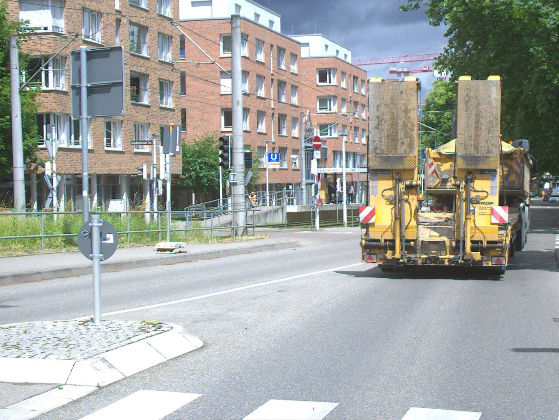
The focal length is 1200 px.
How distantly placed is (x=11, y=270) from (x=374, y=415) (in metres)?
13.1

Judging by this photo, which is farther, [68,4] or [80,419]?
[68,4]

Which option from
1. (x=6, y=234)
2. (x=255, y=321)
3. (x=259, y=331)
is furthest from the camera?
(x=6, y=234)

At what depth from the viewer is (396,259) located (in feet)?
67.9

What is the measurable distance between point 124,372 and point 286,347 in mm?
2650

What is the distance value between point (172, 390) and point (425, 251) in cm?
1204

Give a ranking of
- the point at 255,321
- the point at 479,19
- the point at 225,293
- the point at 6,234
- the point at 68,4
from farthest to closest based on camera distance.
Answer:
the point at 68,4
the point at 479,19
the point at 6,234
the point at 225,293
the point at 255,321

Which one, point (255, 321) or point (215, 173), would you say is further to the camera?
point (215, 173)

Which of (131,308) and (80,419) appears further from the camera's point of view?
(131,308)

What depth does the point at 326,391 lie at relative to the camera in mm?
9357

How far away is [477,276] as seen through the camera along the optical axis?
22.2m

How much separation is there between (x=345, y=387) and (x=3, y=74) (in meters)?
45.8

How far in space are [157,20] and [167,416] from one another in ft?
206

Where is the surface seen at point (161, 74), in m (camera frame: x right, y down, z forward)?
(-6.96, -7.88, 70.32)

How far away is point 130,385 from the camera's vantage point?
9267mm

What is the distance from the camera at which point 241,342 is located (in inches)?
483

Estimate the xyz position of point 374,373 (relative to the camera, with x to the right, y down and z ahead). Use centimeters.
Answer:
(81, 139, 1025)

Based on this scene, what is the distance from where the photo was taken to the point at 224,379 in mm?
9829

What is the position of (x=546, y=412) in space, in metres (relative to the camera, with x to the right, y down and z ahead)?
(1.92, 1.44, 8.61)

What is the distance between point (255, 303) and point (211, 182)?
6157cm

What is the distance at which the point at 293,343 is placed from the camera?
40.1 ft

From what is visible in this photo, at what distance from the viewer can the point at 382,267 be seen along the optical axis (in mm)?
24399

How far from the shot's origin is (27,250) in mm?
25294
